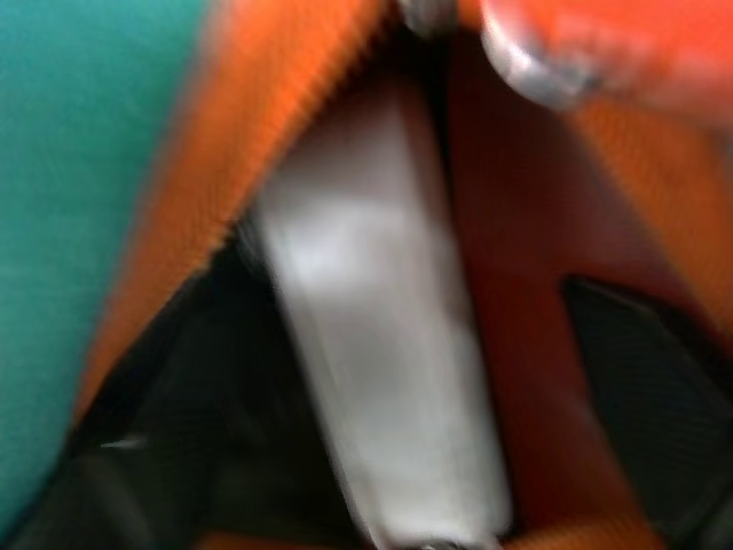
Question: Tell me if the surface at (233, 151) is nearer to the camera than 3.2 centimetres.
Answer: Nope.

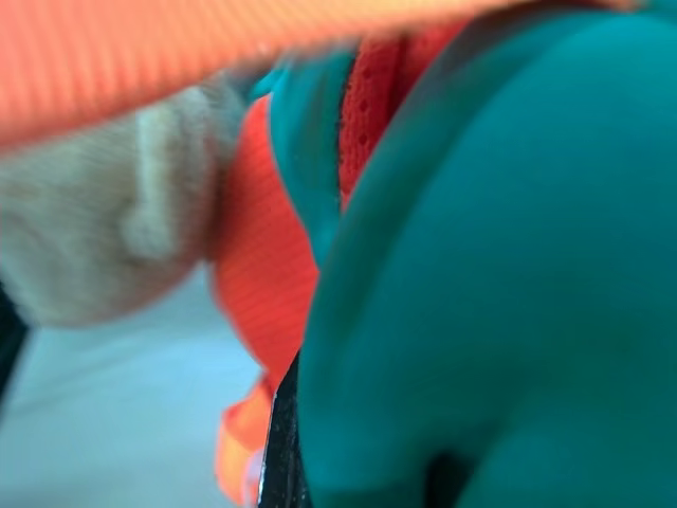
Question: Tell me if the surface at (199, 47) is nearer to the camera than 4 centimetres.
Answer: Nope.

